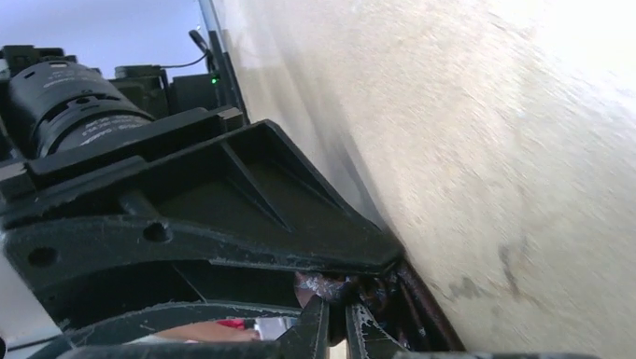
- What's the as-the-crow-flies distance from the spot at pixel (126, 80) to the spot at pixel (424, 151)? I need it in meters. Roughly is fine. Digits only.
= 0.46
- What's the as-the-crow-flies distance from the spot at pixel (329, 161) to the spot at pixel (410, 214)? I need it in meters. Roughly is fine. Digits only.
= 0.08
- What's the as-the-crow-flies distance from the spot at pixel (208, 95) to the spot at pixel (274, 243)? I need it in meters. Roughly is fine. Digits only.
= 0.44
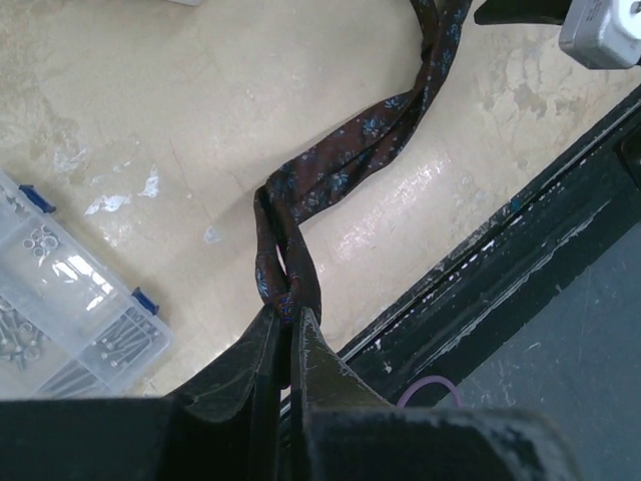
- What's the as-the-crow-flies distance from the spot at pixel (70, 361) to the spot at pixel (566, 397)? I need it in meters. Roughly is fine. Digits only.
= 0.57
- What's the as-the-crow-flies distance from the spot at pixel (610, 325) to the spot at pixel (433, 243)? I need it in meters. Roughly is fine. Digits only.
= 0.28
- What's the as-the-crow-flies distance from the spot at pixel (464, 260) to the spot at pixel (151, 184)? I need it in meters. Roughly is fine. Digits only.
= 0.34
